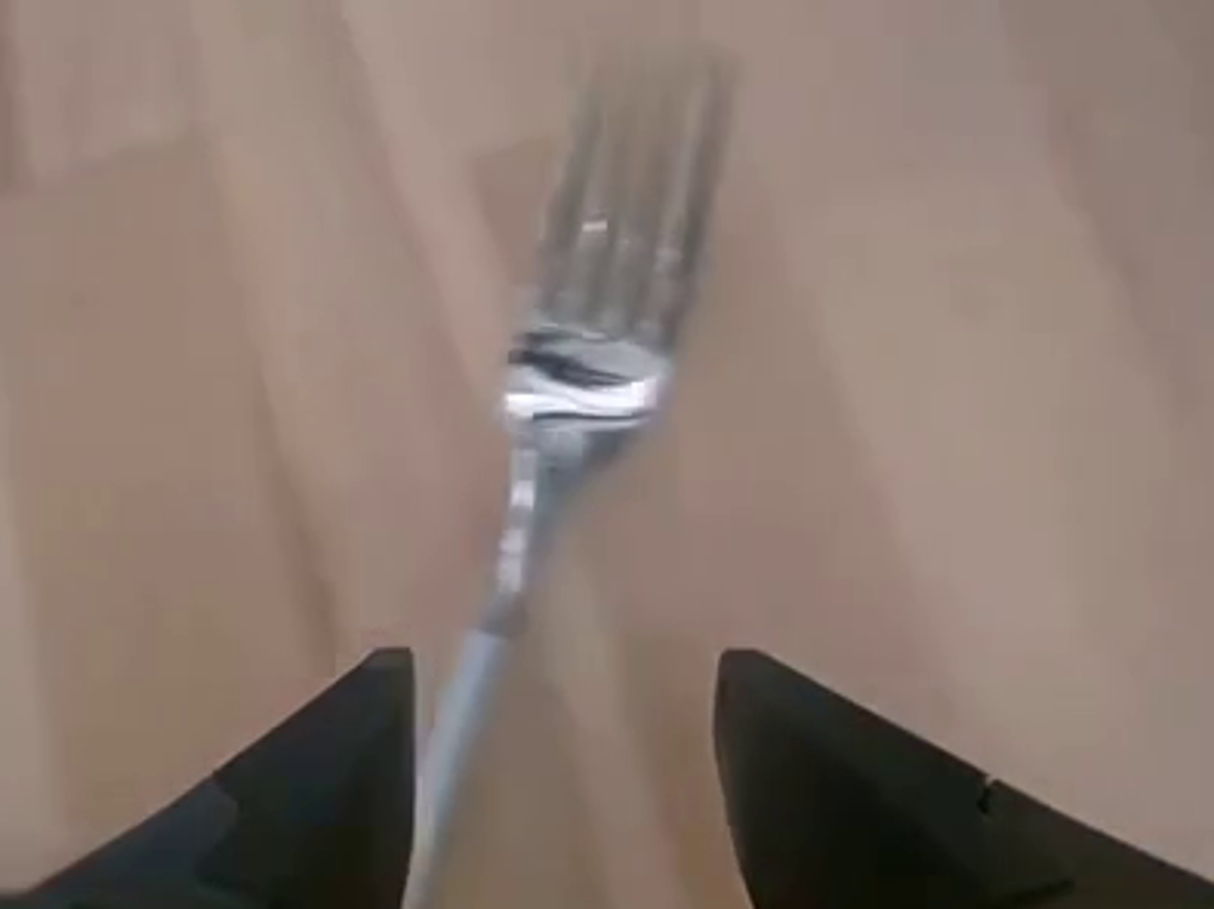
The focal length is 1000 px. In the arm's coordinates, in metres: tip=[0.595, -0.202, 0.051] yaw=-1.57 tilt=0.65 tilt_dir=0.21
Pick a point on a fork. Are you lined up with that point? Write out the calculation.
Fork: pixel (602, 315)
Going straight down, the gripper lands at: (597, 741)
Error right in the picture ≈ 0.003 m
Error up in the picture ≈ 0.066 m
Picture right, in the arm's axes = (cos(yaw), sin(yaw)) = (cos(-1.57), sin(-1.57)) = (0.001, -1.000)
Picture up, in the arm's axes = (-sin(yaw), cos(yaw)) = (1.000, 0.001)
Move = error right * picture right + error up * picture up = 0.003 * (0.001, -1.000) + 0.066 * (1.000, 0.001) = (0.066, -0.003) m
Target = tip + move = (0.595, -0.202) + (0.066, -0.003) = (0.661, -0.205) m
Distance to move = sqrt(0.066^2 + (-0.003)^2) = 0.066 m
Lined up (within 0.02 m)? 0.066 >= 0.02, so no
